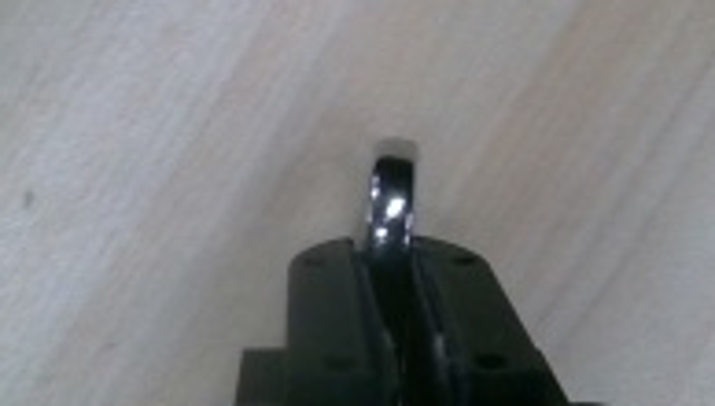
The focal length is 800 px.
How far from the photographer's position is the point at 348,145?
0.120 metres

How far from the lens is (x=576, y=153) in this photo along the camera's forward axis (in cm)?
12.5

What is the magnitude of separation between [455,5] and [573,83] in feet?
0.071

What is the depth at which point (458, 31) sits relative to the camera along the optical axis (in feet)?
0.404

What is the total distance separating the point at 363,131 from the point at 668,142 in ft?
0.157

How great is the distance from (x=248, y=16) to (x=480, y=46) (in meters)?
0.035

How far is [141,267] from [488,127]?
5.6 cm

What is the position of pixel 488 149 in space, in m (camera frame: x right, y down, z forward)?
(0.020, -0.008, 0.123)

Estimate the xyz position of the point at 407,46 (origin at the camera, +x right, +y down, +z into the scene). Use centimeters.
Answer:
(0.7, -2.3, 12.2)

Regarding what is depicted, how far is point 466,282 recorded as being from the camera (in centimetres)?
9.1

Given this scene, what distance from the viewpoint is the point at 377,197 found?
0.382ft

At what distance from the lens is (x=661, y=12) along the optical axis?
128 mm

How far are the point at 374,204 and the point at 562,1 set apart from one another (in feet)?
0.141

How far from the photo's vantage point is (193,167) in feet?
0.383

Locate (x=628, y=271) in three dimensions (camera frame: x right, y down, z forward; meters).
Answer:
(0.042, 0.011, 0.126)

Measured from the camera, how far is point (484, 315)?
8.5 cm

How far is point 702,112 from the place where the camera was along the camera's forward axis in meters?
0.129

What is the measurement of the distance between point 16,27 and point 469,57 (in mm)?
67
